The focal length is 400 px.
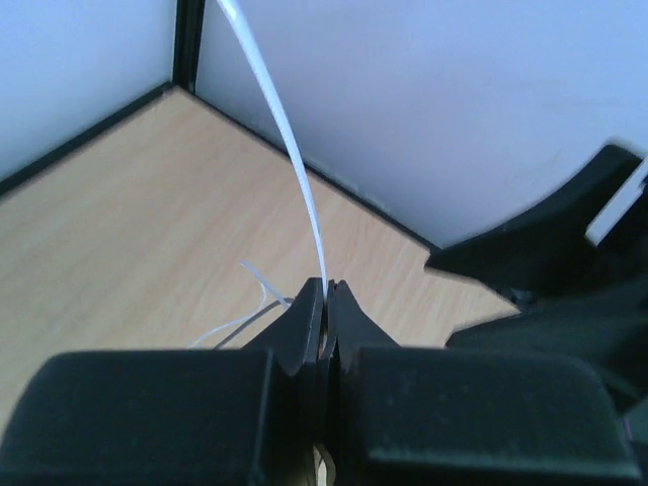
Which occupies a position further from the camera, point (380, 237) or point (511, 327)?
point (380, 237)

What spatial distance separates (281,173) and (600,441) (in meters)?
0.58

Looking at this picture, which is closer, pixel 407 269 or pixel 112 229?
pixel 112 229

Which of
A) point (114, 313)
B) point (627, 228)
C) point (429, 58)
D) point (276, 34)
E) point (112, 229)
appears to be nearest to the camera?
point (627, 228)

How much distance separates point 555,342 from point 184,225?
1.389 feet

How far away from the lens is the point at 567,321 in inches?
6.79

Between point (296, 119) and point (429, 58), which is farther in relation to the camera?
point (296, 119)

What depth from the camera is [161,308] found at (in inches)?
16.89

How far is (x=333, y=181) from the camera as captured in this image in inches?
24.42

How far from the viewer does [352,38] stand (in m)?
0.55

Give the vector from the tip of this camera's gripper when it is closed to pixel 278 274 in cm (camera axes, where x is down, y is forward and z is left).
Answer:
(2.1, 35.0, 5.1)

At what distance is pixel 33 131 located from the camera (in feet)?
1.56

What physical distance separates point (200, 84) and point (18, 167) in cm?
33.6

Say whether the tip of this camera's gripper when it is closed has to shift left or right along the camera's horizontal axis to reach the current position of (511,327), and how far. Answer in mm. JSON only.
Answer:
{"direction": "right", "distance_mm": 94}

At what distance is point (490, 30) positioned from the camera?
18.42 inches

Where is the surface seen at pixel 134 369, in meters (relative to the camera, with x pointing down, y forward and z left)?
(0.011, 0.034, 0.016)

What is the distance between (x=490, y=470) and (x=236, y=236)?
0.49 metres

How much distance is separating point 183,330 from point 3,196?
0.25 m

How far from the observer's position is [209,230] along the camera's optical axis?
49.7cm

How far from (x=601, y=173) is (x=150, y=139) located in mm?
520

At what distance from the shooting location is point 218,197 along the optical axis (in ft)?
1.73

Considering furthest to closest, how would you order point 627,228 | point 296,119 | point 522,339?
point 296,119 → point 627,228 → point 522,339

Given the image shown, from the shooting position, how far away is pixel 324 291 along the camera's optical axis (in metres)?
0.13

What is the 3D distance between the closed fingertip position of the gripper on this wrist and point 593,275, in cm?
15.7

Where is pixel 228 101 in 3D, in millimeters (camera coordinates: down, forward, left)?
(-254, 704, 171)

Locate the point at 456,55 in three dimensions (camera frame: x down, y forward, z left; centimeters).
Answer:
(-24.2, 50.3, -16.9)

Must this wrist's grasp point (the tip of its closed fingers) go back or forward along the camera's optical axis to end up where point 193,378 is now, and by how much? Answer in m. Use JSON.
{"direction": "back", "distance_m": 0.117}
